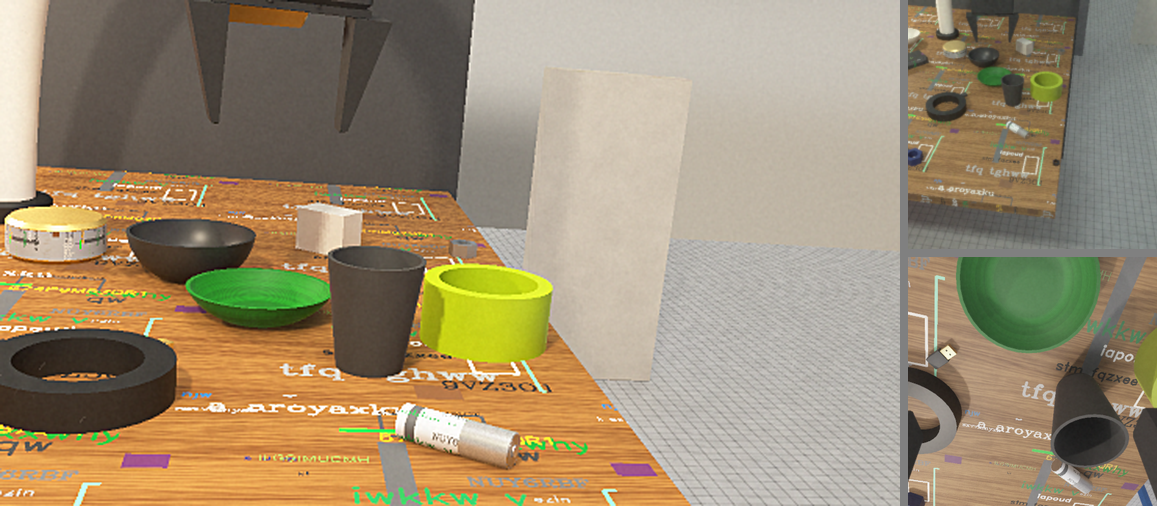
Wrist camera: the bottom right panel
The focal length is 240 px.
Tell me the distance from the camera to the nut at (912, 499).
a: 39 centimetres
b: 78 centimetres
a
I'd like the distance from the camera to the battery at (1072, 476).
a: 61 centimetres
b: 34 centimetres
c: 204 centimetres
d: 112 centimetres
b
Estimate depth: point (1111, 409).
a: 21 centimetres
b: 92 centimetres
c: 44 centimetres
d: 10 centimetres
a
The USB stick at (941, 356) is how far from point (1126, 357)?
a: 11 centimetres
b: 19 centimetres
b
